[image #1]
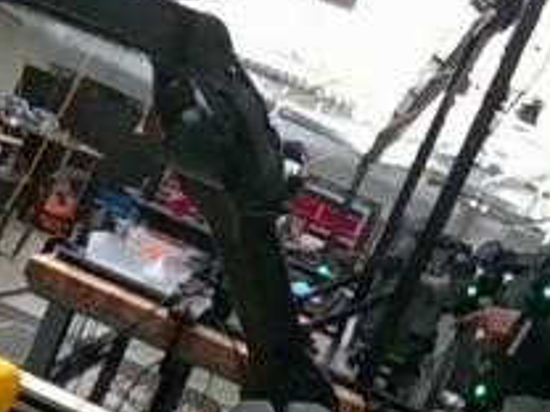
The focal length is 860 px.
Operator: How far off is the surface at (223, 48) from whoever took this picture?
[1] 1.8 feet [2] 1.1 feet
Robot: 1
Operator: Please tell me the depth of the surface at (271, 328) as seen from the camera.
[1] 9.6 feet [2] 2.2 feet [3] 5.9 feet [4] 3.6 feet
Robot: 2
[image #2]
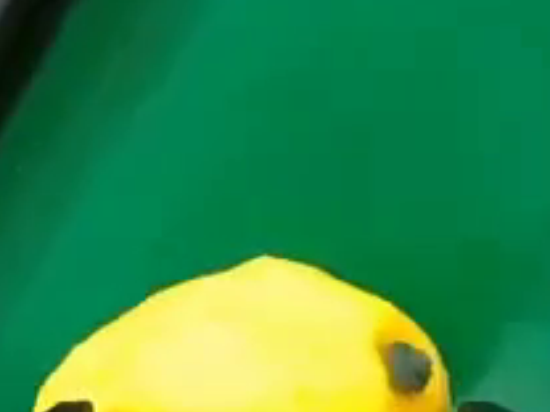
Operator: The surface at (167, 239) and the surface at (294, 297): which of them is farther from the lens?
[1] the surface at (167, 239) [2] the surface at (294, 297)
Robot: 1
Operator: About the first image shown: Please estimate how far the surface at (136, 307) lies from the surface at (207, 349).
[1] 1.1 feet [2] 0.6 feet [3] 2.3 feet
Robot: 2
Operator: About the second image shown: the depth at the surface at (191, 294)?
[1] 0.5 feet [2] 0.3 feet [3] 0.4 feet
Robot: 3
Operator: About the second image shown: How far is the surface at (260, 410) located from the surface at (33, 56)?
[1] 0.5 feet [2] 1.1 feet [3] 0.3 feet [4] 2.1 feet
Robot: 3
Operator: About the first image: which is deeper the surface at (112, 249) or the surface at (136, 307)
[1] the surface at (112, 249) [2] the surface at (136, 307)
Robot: 1
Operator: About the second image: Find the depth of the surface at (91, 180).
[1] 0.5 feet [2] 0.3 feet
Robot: 1
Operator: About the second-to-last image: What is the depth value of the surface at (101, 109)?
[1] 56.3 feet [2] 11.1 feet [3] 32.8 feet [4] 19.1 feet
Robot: 4
